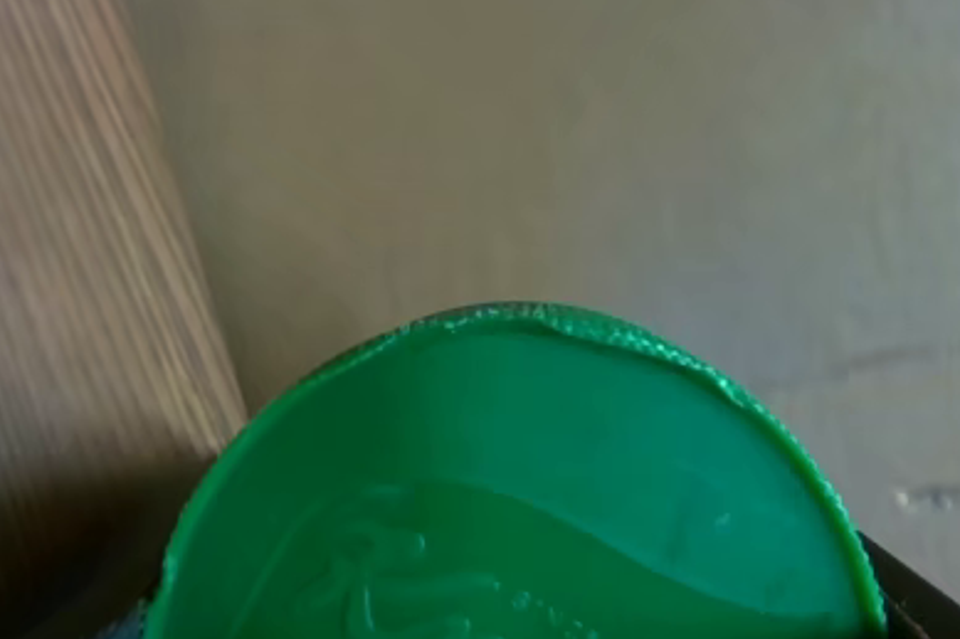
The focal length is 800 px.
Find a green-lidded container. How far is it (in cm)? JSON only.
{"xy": [512, 526], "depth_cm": 7.1}
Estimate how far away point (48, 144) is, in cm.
24.4
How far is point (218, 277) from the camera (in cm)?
29.6
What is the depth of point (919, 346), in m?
0.235
